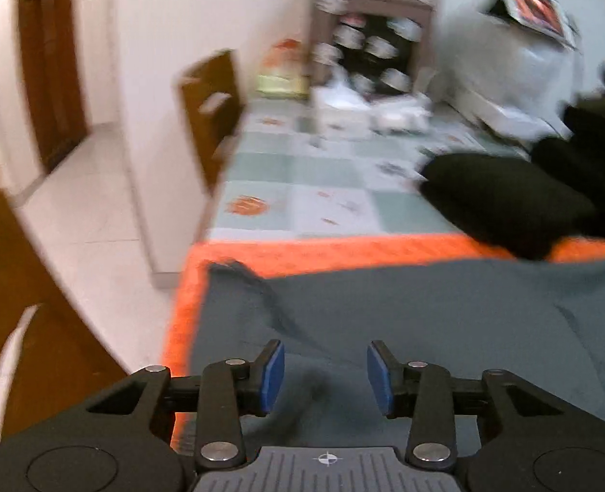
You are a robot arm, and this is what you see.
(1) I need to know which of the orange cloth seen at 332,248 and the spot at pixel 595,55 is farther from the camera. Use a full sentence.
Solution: In this photo, of the orange cloth seen at 332,248 and the spot at pixel 595,55, the more distant one is the spot at pixel 595,55.
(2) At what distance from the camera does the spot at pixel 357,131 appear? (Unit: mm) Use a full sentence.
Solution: From the viewpoint of this photo, the spot at pixel 357,131 is 638 millimetres away.
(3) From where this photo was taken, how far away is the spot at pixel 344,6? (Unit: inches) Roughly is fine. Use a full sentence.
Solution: Relative to the camera, the spot at pixel 344,6 sits at a depth of 26 inches.
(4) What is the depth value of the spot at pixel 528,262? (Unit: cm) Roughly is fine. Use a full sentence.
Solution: The camera sees the spot at pixel 528,262 at a depth of 36 centimetres.
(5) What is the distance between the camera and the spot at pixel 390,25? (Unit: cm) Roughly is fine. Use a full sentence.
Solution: The estimated depth of the spot at pixel 390,25 from the camera is 68 centimetres.
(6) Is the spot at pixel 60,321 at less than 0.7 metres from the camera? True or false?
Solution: True
